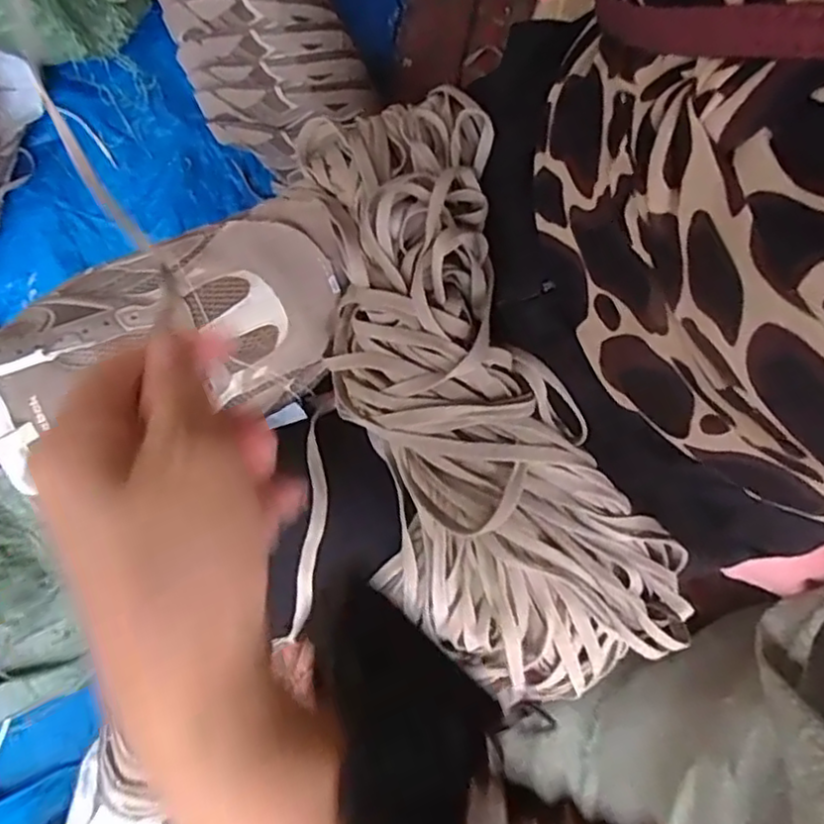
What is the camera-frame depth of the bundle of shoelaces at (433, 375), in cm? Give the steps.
Edge pixels: (315, 121), (580, 696)
True size across the view ≈ 34.1 cm
Apparent size = √((580 − 315)² + (696 − 121)²) = 633 px
Focal length ≈ 660 px
Distance = focal length × true size ÷ apparent size = 660 × 34.1 ÷ 633 = 35.6 cm
